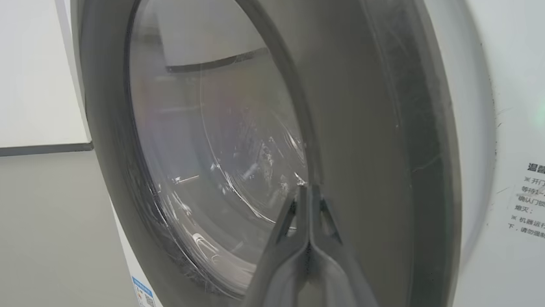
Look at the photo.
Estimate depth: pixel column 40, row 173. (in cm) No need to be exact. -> Close to 152 cm.
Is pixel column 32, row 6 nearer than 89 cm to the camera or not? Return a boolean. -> False
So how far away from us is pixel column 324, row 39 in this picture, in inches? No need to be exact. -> Pixel column 324, row 39 sits about 6 in away.
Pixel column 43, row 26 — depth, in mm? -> Somewhere near 1652 mm.
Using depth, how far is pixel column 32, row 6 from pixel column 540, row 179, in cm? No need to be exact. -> Approximately 207 cm.
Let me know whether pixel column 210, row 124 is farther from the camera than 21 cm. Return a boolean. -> True
